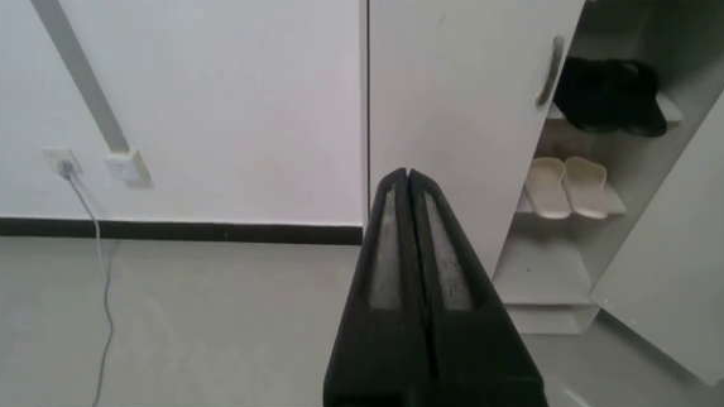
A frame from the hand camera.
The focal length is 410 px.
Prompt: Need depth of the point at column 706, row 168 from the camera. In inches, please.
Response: About 22.4 in.

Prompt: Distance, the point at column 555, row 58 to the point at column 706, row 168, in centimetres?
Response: 30.2 cm

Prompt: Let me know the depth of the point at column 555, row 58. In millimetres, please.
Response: Estimated at 475 mm.

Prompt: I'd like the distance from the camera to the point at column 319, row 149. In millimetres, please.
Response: The depth is 919 mm.

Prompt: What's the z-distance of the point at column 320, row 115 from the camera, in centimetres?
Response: About 85.8 cm from the camera.

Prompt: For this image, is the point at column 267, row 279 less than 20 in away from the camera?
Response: No.

